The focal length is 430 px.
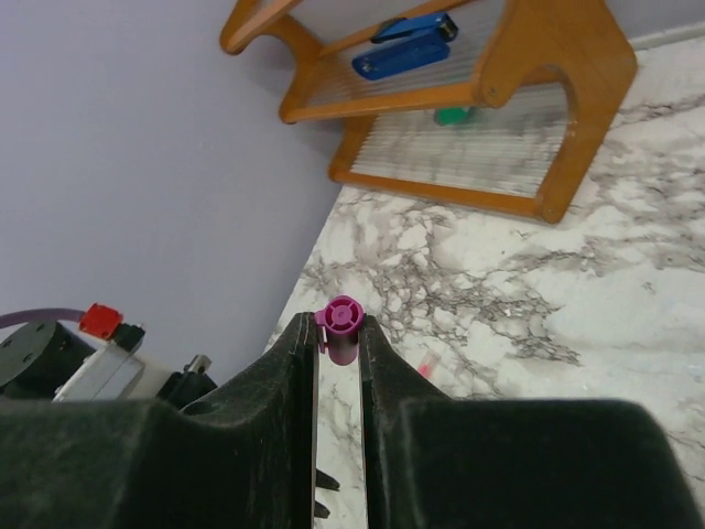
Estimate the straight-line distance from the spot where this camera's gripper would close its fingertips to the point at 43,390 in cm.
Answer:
23.7

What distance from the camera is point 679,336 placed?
1.037ft

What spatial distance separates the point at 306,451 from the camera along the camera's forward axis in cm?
9.0

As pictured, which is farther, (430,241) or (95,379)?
(430,241)

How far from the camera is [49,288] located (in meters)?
0.660

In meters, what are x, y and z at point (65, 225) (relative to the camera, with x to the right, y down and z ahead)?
(-0.445, -0.065, 0.655)

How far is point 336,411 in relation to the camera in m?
0.584

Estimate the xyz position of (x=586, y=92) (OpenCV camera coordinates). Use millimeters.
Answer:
(217, -165, 403)

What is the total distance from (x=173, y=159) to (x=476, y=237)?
1.678 feet

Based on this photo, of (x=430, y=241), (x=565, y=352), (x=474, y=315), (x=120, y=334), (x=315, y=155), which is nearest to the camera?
(x=120, y=334)

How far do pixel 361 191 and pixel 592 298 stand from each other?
0.467m

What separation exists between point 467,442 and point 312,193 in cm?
84.2

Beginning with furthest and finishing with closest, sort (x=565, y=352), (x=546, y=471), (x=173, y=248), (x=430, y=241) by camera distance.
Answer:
(x=173, y=248), (x=430, y=241), (x=565, y=352), (x=546, y=471)

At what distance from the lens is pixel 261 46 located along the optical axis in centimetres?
75.3

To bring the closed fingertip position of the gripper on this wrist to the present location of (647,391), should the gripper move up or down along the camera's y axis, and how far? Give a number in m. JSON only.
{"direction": "down", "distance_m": 0.073}

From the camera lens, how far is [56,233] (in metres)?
0.651

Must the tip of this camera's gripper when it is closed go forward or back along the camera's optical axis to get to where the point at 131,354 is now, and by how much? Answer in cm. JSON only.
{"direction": "forward", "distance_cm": 9.1}

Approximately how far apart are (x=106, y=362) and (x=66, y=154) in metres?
0.554

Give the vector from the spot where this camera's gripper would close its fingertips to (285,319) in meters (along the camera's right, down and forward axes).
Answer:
(-0.124, 0.076, 0.653)

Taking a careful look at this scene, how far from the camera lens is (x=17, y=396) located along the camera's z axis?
0.266m

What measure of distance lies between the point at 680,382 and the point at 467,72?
31.0 centimetres

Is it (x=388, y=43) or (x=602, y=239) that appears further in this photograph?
(x=388, y=43)

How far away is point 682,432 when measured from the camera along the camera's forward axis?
11.54 inches

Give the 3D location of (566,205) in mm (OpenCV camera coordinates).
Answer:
(211, -62, 429)

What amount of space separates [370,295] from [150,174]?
413mm

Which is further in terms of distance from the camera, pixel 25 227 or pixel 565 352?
pixel 25 227

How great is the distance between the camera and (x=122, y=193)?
0.687 metres
